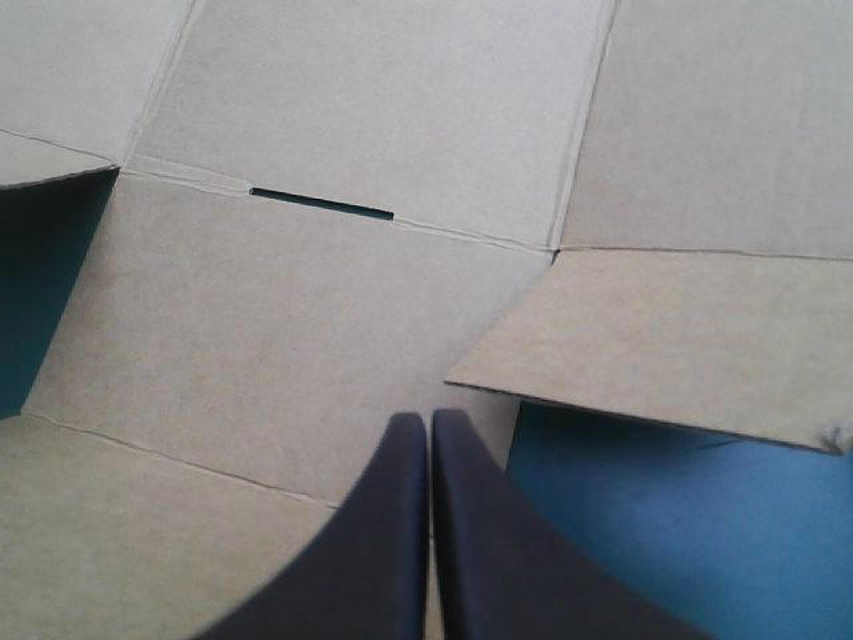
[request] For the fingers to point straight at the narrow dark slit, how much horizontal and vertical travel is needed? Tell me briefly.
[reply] It needs 2.9 cm to the left and 1.4 cm up.
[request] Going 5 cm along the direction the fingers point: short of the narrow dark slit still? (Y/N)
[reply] Y
